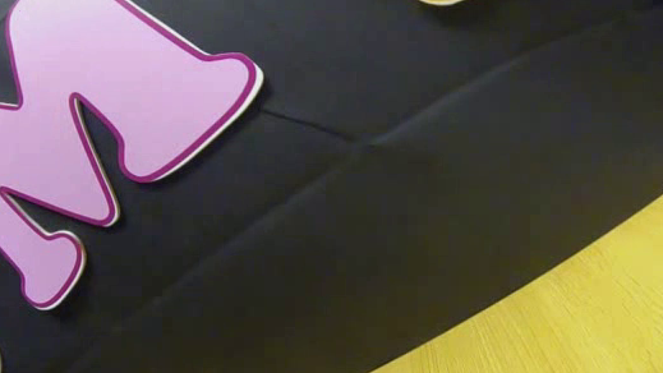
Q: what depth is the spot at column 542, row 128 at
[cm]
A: Roughly 33.4 centimetres from the viewpoint.
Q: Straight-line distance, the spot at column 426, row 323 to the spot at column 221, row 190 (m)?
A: Best guess: 0.254 metres.
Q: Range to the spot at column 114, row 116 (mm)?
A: Somewhere near 330 millimetres.
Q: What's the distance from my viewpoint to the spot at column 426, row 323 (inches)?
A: Maybe 15.6 inches.
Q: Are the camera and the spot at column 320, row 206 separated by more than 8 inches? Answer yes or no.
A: yes
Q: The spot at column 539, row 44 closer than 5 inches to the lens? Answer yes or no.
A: no
